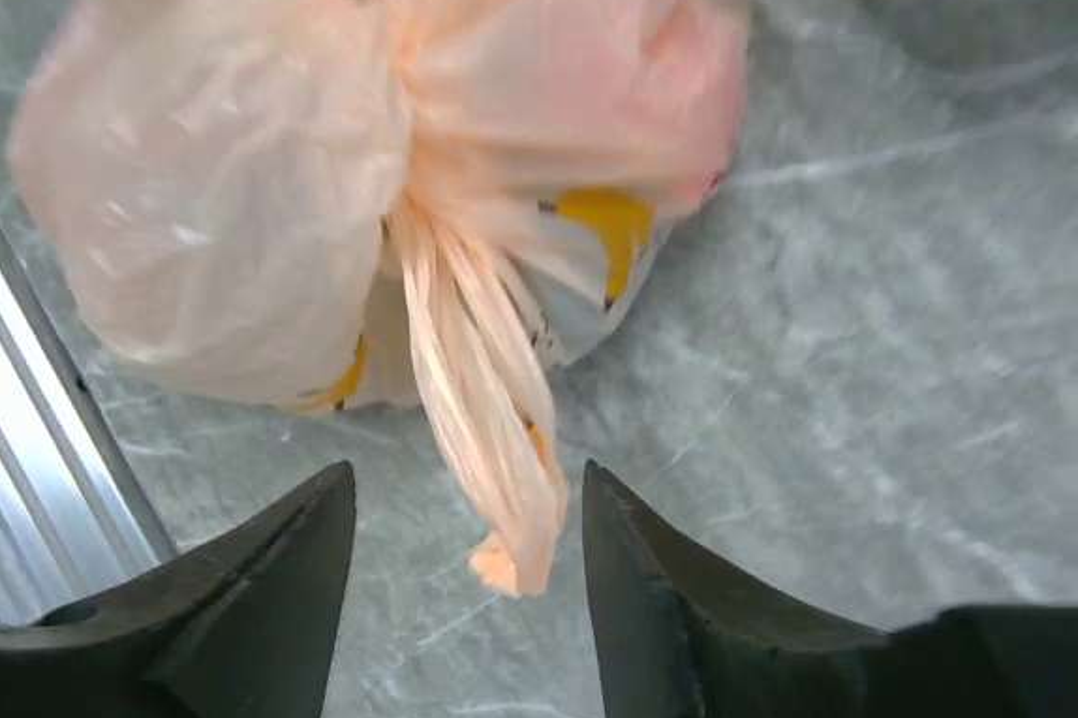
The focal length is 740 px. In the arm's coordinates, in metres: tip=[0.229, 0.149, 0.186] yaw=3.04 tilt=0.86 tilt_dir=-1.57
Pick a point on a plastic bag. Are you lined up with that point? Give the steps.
Plastic bag: pixel (213, 151)
Where the gripper would land, going straight down: (500, 451)
Gap right in the picture ≈ -0.069 m
Gap up in the picture ≈ 0.078 m
Picture right, in the arm's axes = (cos(yaw), sin(yaw)) = (cos(3.04), sin(3.04)) = (-0.995, 0.101)
Picture up, in the arm's axes = (-sin(yaw), cos(yaw)) = (-0.101, -0.995)
Move = gap right × picture right + gap up × picture up = -0.069 × (-0.995, 0.101) + 0.078 × (-0.101, -0.995) = (0.061, -0.085) m
Target = tip + move = (0.229, 0.149) + (0.061, -0.085) = (0.290, 0.064) m
Distance to move = √(0.061² + (-0.085)²) = 0.105 m
Lined up (within 0.02 m)? 0.105 ≥ 0.02, so no
